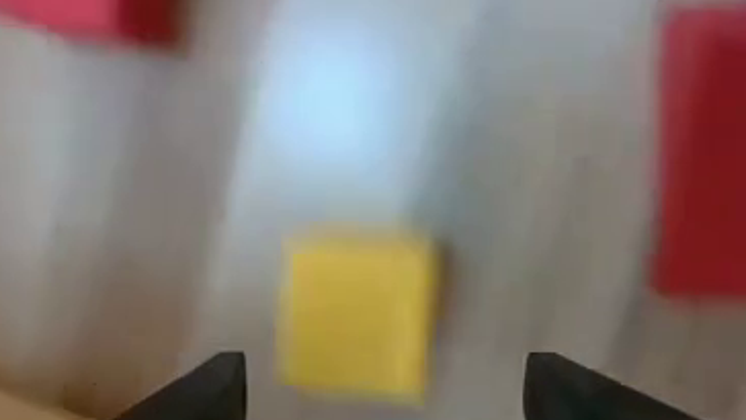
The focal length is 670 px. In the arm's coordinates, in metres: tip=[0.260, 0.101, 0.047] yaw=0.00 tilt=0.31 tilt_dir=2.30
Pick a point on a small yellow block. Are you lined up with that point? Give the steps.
Small yellow block: pixel (359, 314)
Spot straight below the gripper: (405, 356)
Error right in the image ~ -0.008 m
Error up in the image ~ 0.008 m
Image right, in the arm's axes = (cos(yaw), sin(yaw)) = (cos(0.00), sin(0.00)) = (1.000, 0.000)
Image up, in the arm's axes = (-sin(yaw), cos(yaw)) = (0.000, 1.000)
Move = error right * image right + error up * image up = -0.008 * (1.000, 0.000) + 0.008 * (0.000, 1.000) = (-0.008, 0.008) m
Goal = tip + move = (0.260, 0.101) + (-0.008, 0.008) = (0.252, 0.109) m
Distance to move = sqrt((-0.008)**2 + 0.008**2) = 0.011 m
Lined up (within 0.02 m)? 0.011 < 0.02, so yes
